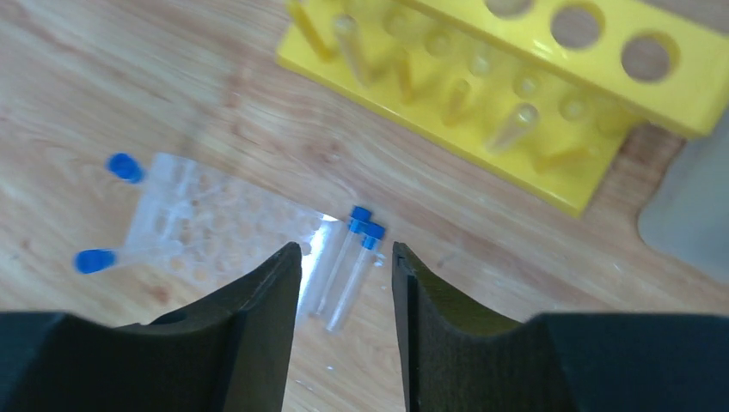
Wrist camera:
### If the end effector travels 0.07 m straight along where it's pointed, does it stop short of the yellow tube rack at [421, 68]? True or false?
true

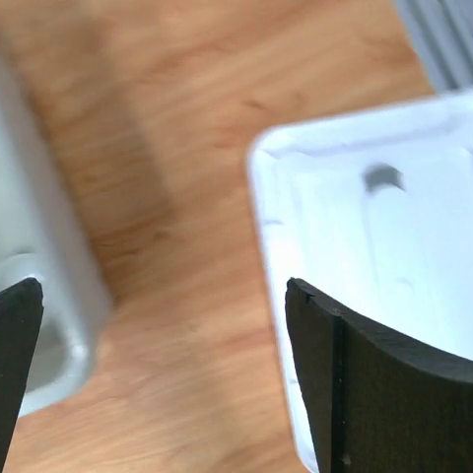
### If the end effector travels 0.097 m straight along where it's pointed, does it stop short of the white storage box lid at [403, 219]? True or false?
true

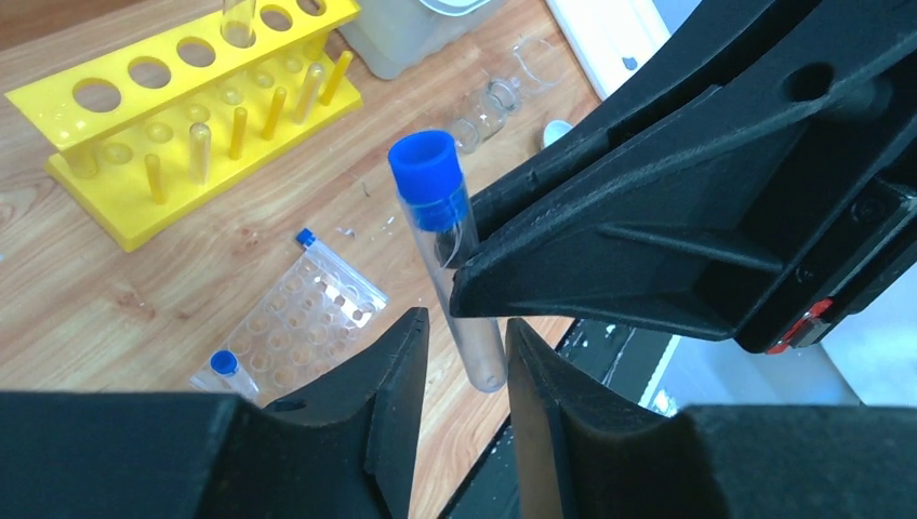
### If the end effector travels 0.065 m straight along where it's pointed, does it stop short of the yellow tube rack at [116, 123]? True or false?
true

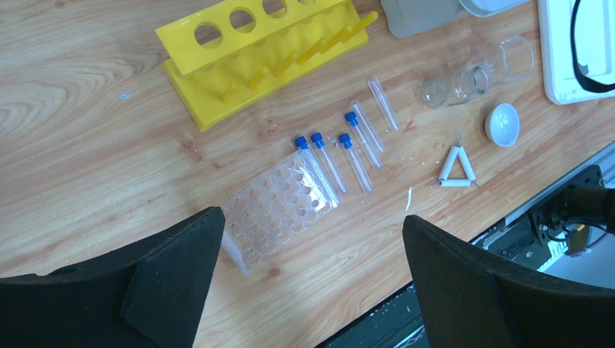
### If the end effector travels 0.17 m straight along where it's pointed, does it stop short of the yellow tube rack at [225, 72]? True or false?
true

